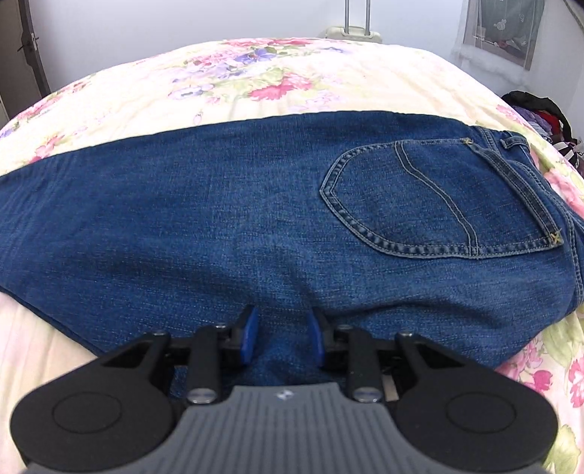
How long would a straight line from the floral bedspread at (326, 74) to the spot at (220, 218) be?
A: 36.3 cm
B: 71.4 cm
C: 140.3 cm
A
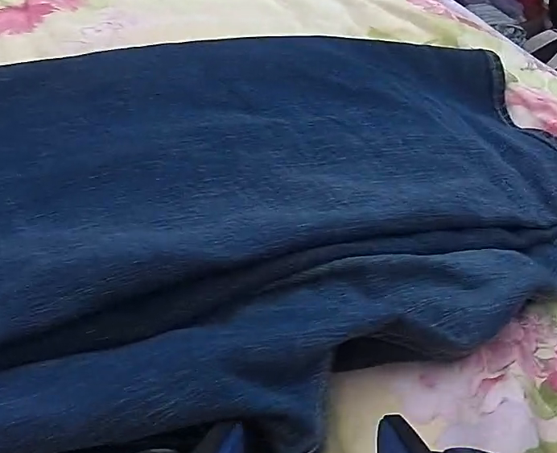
How long would a straight line from the spot at (256, 49) to the spot at (549, 47) be?
A: 216.4 cm
B: 394.4 cm
A
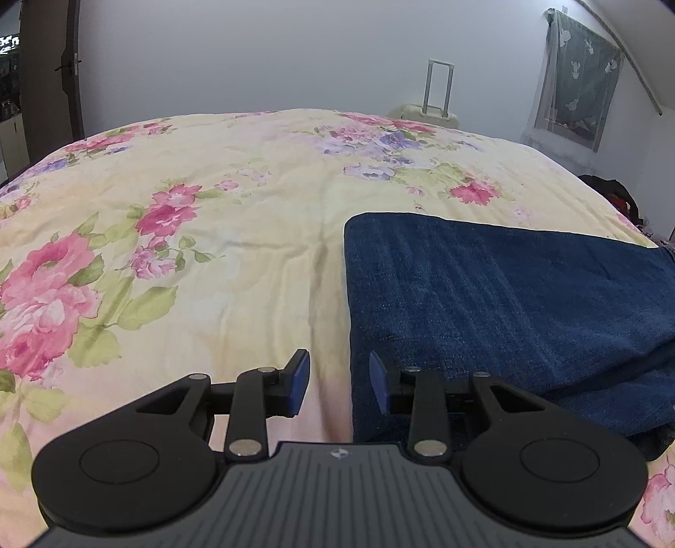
How long would a straight line from the cream suitcase at (426, 112) to the floral bedspread at (210, 252) be?
A: 325.8 cm
B: 181.4 cm
C: 585.3 cm
D: 101.0 cm
B
